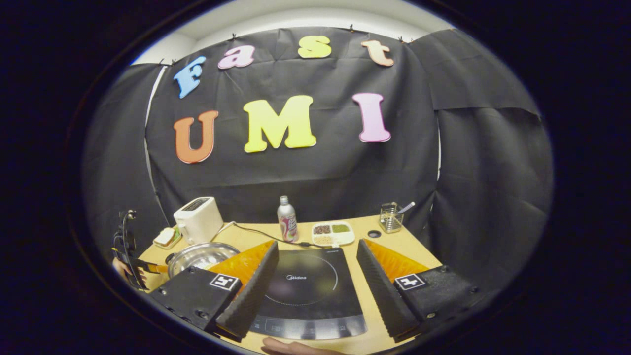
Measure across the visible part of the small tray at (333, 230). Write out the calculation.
Real size ≈ 16.3 cm
Edges: (311, 234), (354, 234)
Apparent size = 354 − 311 = 43 px
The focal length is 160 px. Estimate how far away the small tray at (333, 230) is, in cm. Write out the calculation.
Distance = focal length × real size ÷ apparent size = 160 × 16.3 ÷ 43 = 60.7 cm
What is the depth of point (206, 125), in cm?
66.2
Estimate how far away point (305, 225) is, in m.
0.68
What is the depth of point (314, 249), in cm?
44.1
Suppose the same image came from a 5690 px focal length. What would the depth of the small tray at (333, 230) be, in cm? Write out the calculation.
Distance = focal length × real size ÷ apparent size = 5690 × 16.3 ÷ 43 = 2156.9 cm
